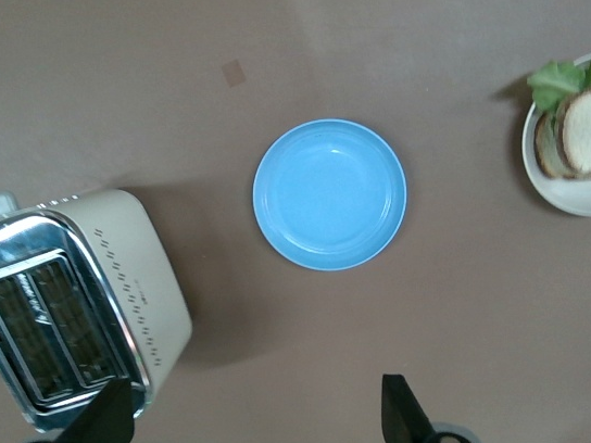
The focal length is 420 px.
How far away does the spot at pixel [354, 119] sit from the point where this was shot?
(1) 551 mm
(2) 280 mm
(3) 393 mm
1
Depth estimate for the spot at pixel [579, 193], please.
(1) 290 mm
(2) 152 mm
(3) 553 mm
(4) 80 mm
3
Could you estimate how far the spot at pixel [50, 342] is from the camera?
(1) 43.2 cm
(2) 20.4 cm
1
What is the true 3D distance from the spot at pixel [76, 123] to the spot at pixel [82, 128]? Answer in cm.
1.0 cm.
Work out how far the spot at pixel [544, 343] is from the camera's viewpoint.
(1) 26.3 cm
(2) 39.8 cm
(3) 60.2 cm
3
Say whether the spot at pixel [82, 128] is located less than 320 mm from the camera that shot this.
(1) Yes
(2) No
2
